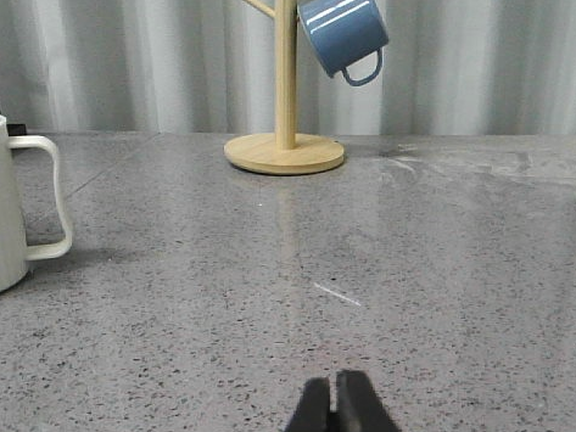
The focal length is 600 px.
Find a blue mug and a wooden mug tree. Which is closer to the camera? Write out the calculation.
Blue mug: at (342, 23), depth: about 55.3 cm
Wooden mug tree: at (283, 151), depth: about 62.0 cm
Depths: 55.3 < 62.0
Answer: blue mug
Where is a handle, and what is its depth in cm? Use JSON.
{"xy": [46, 251], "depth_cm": 37.8}
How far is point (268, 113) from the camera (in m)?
0.77
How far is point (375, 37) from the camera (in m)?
0.56
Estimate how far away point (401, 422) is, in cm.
25.3
